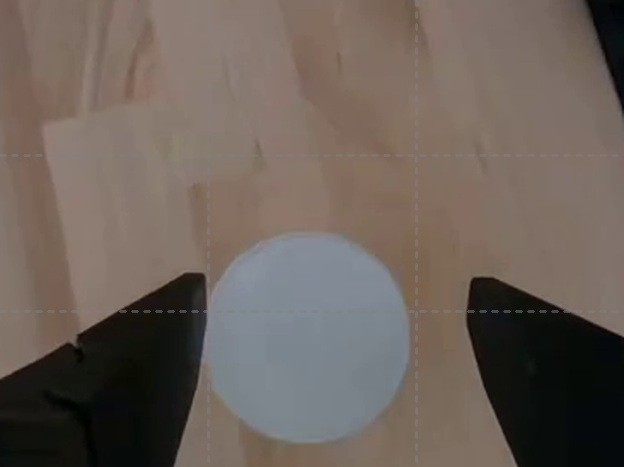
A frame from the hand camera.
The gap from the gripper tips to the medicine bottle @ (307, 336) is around 0.6 inches.
